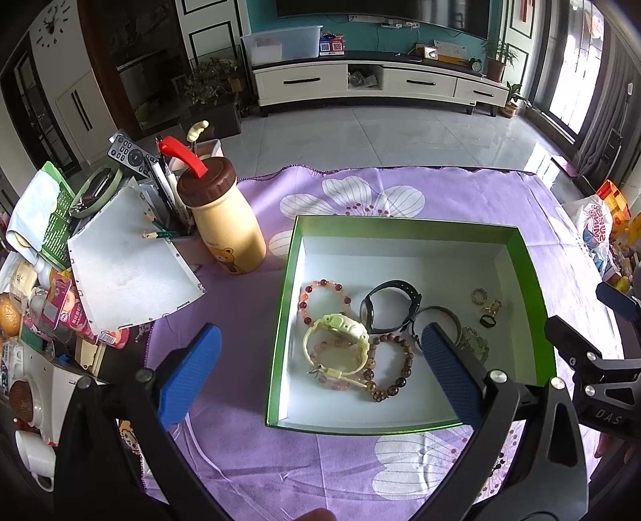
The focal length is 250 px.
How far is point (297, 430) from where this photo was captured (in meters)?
0.143

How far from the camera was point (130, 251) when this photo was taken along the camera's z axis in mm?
247

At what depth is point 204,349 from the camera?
9.0 cm

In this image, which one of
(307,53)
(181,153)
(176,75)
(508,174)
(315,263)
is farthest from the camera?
(176,75)

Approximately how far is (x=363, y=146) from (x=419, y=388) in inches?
49.40

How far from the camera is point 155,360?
0.776 ft

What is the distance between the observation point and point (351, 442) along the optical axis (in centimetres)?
18.9

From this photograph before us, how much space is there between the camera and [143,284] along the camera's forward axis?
0.232 meters

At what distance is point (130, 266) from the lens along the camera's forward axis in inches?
9.43

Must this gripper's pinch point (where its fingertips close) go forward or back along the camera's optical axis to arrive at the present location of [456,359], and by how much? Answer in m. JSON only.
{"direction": "back", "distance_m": 0.054}

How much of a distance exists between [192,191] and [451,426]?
11.81 inches

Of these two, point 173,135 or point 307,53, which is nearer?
point 307,53

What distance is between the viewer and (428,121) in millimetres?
1418

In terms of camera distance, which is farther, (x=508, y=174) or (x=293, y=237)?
(x=508, y=174)

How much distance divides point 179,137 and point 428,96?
189.9cm

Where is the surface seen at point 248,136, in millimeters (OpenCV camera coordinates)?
(-455, -740, 1379)

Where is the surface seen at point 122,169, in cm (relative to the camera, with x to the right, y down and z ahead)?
(-31.3, -13.4, 27.8)

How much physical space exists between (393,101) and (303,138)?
2.607 ft

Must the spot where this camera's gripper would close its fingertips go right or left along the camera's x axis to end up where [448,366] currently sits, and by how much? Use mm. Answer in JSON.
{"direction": "right", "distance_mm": 51}

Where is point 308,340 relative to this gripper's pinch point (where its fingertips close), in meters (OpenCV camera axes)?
(-0.012, 0.056, 0.116)

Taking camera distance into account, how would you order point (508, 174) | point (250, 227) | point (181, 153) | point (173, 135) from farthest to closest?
1. point (173, 135)
2. point (508, 174)
3. point (250, 227)
4. point (181, 153)

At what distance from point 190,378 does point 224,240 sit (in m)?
0.195

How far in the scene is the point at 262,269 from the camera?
30.9cm

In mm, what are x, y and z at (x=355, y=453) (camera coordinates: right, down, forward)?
(35, 196, 182)

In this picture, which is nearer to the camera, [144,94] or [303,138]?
[303,138]

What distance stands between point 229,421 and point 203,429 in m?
0.035

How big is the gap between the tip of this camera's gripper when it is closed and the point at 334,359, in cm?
13.2
